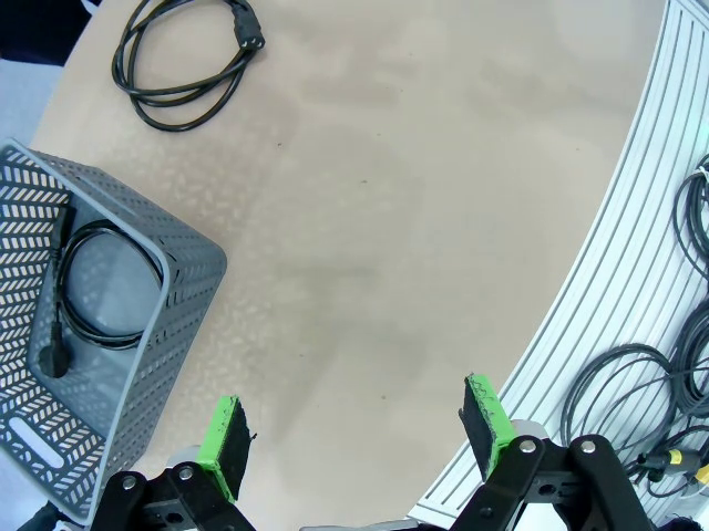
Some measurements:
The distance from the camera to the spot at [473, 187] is 13 inches.
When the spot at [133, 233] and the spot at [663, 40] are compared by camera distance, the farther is the spot at [663, 40].
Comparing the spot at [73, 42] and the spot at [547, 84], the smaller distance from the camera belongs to the spot at [547, 84].
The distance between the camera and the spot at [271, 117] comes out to 13 inches.
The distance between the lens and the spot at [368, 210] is 13 inches.
